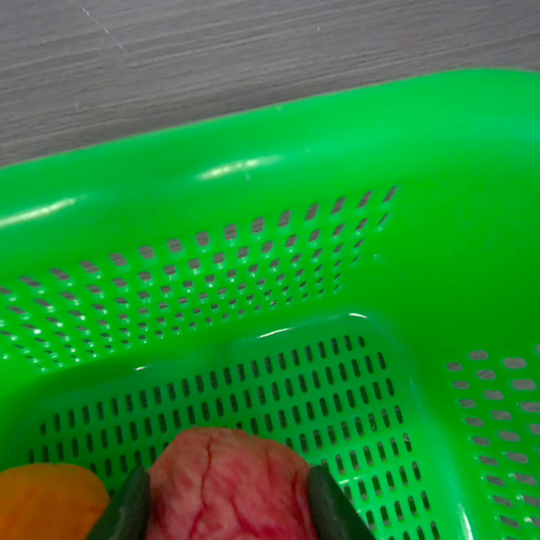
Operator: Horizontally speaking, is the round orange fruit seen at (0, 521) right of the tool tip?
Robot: no
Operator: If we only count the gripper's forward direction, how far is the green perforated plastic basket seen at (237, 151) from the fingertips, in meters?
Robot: Approx. 0.013 meters.
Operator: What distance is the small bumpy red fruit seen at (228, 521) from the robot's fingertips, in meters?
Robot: Estimated at 0.017 meters.
